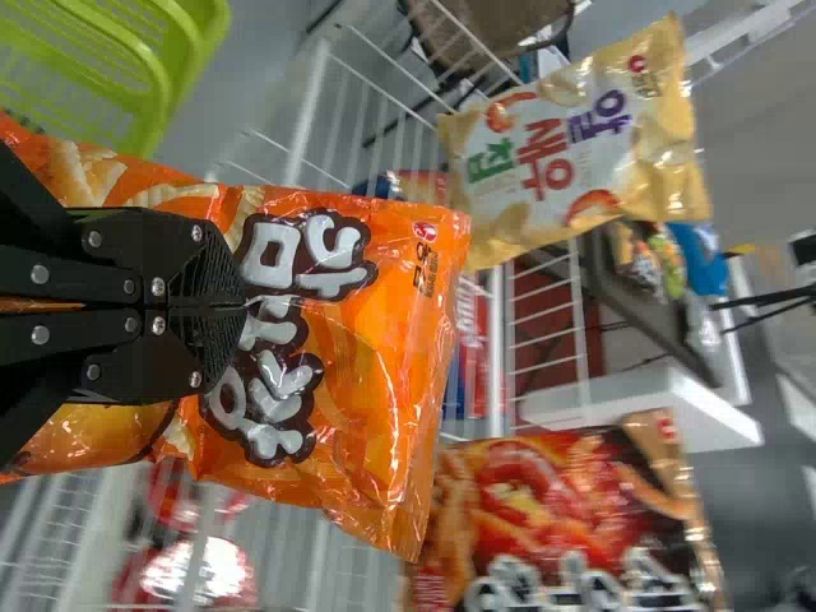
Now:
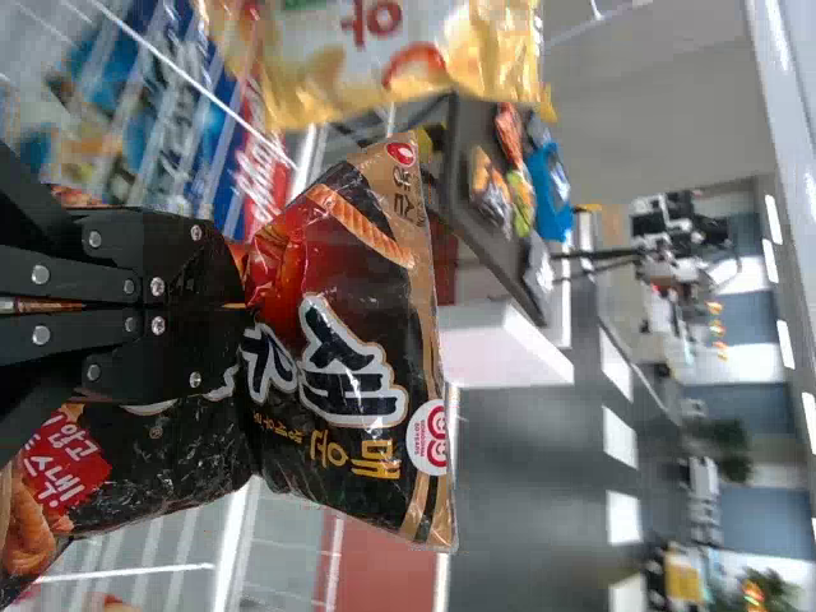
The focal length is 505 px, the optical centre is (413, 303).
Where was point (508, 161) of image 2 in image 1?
[647, 227]
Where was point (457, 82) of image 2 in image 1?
[630, 211]
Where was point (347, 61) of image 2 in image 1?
[531, 212]
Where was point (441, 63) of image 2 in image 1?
[614, 200]
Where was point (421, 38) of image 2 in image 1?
[595, 187]
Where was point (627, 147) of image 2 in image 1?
[775, 183]
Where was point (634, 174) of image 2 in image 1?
[789, 208]
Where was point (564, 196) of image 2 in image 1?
[712, 247]
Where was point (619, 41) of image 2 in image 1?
[742, 85]
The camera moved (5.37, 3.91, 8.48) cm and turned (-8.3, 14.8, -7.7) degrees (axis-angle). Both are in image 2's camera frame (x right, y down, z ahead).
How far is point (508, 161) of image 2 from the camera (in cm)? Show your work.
Match in image 1: (647, 227)
Lens distortion: small
Without the rotation = (647, 227) rotated by (8.3, -14.8, 7.7) degrees = (519, 182)
Parallax in y = 182 - 161 = 21 px
Pixels from centre = 182 - 303 = -121 px
Depth = (focal length * move down - pixels from centre * move ahead) / parallax = (505 * 3.91 - (-121) * 8.48) / 21 = (1974.55 - (-1026.08)) / 21 = 3000.63 / 21 = 142.9 cm
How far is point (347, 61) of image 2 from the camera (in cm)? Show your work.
Match in image 1: (531, 212)
Lens distortion: small
Without the rotation = (531, 212) rotated by (8.3, -14.8, 7.7) degrees = (416, 146)
Parallax in y = 146 - 61 = 85 px
Pixels from centre = 146 - 303 = -157 px
Depth = (focal length * move down - pixels from centre * move ahead) / parallax = (505 * 3.91 - (-157) * 8.48) / 85 = (1974.55 - (-1331.36)) / 85 = 3305.91 / 85 = 38.9 cm
